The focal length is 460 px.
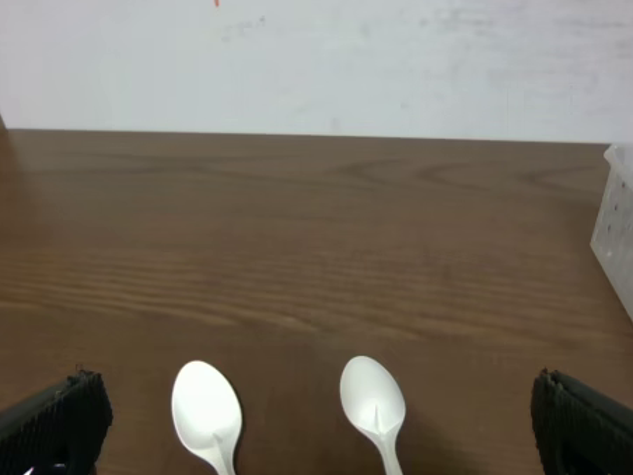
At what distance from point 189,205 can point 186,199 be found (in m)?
0.01

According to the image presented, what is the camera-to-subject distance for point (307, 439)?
0.849ft

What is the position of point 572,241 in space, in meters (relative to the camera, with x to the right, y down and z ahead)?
(0.229, 0.004, 0.407)

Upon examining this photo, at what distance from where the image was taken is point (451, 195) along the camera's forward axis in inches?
18.85

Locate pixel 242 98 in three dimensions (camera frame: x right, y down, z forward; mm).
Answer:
(-95, -179, 585)

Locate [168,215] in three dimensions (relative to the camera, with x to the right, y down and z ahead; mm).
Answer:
(-149, -23, 458)

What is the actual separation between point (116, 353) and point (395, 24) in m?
0.44

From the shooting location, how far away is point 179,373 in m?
0.29

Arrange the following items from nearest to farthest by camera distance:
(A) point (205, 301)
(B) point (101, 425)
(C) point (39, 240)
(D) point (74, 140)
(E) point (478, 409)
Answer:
(B) point (101, 425) → (E) point (478, 409) → (A) point (205, 301) → (C) point (39, 240) → (D) point (74, 140)

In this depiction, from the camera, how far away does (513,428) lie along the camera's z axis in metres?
0.26

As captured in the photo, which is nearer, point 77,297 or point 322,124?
point 77,297

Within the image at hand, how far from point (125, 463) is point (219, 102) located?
456 mm

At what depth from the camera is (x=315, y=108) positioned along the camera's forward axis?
1.899ft

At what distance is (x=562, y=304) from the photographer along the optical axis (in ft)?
1.12

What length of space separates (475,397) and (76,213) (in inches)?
16.17

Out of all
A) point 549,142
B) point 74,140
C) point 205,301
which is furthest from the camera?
point 74,140

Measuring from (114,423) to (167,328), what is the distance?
77mm

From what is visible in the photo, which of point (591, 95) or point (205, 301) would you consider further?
point (591, 95)

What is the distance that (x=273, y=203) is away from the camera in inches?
18.56

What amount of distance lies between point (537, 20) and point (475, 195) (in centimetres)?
20.5

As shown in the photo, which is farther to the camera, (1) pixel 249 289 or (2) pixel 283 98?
(2) pixel 283 98

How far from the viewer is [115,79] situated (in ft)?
1.94

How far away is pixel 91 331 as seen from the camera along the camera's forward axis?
1.086 feet
